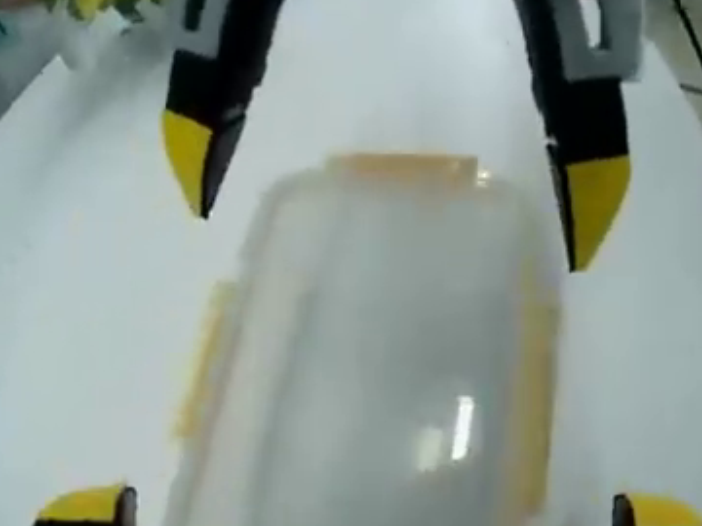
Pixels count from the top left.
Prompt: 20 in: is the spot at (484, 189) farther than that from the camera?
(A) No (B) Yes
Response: (A)

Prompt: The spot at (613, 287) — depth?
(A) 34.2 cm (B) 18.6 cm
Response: (B)

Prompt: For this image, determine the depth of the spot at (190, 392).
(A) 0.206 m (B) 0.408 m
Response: (A)

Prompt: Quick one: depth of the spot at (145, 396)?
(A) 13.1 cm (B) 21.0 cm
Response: (B)

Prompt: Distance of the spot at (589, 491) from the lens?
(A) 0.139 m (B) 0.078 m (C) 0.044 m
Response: (A)

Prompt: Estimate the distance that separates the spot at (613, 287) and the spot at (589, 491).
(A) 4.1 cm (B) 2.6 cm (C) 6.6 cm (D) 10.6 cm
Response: (D)

